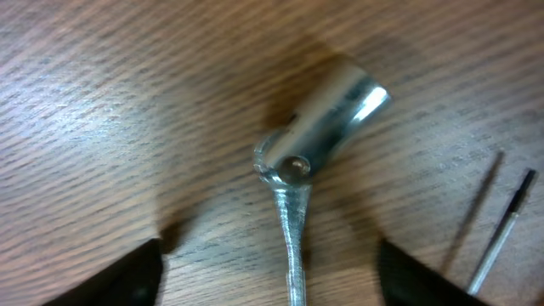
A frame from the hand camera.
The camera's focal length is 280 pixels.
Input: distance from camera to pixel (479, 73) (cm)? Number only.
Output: 7.0
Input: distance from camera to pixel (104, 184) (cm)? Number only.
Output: 8.7
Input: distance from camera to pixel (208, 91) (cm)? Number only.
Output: 7.4
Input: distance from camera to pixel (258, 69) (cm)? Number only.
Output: 7.1
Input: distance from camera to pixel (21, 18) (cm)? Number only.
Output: 6.8
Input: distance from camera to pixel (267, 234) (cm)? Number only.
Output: 9.4
